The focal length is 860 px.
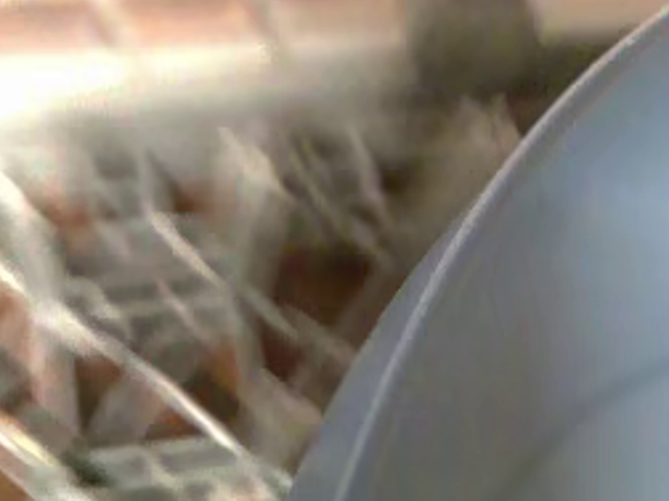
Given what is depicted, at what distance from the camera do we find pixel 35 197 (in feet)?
0.817

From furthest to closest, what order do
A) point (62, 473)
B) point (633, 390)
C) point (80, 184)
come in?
point (80, 184) > point (62, 473) > point (633, 390)

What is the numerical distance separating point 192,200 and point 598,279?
0.141 m

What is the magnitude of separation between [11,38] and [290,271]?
0.336 feet

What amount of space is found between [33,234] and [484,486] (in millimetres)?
159

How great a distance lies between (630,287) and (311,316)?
0.385 ft

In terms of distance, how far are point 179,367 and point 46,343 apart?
38 mm

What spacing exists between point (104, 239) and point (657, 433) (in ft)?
0.518

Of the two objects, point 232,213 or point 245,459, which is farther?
point 232,213

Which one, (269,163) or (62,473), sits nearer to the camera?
(62,473)

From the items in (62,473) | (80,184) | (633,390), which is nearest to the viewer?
(633,390)

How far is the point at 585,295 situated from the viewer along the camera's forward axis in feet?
0.492

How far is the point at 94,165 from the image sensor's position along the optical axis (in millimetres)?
256

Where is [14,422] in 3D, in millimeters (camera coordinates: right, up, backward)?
(-89, -48, -228)

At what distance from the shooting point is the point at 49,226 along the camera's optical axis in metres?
0.247

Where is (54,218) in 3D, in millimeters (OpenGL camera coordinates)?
(-83, 10, -248)

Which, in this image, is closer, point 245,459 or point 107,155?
point 245,459

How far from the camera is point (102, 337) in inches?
9.45

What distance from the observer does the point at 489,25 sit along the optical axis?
0.250m

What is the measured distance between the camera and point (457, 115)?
283 millimetres

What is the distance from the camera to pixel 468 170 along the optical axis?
11.21 inches

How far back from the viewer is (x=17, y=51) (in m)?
0.214

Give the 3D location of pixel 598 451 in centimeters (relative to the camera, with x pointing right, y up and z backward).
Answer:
(4.6, -3.5, -15.5)
